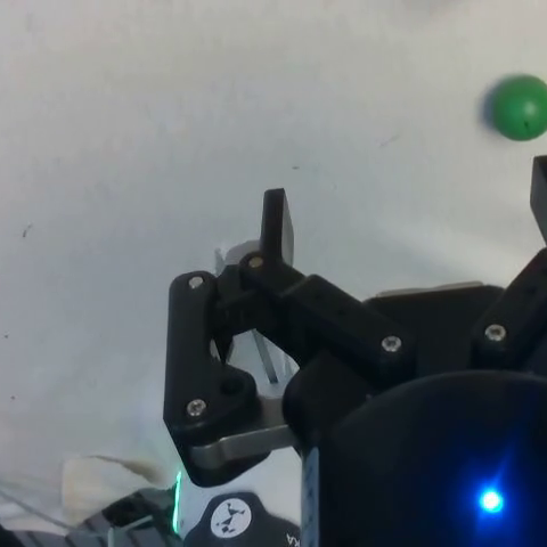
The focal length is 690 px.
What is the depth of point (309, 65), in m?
0.48
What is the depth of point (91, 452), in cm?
76.1
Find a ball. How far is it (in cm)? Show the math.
Position in the image: (522, 108)
Opposite edges: (519, 74), (519, 140)
Size in the image = 140 - 74 = 66 px
True size ≈ 4.4 cm
Distance = focal length × true size / size in the image = 690 × 4.4 / 66 = 46.0 cm
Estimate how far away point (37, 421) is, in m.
0.72
